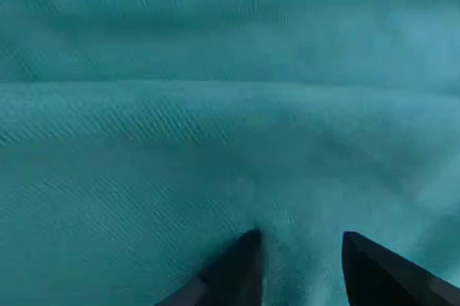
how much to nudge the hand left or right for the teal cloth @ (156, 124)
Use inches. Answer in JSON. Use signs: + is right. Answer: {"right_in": -1.7}
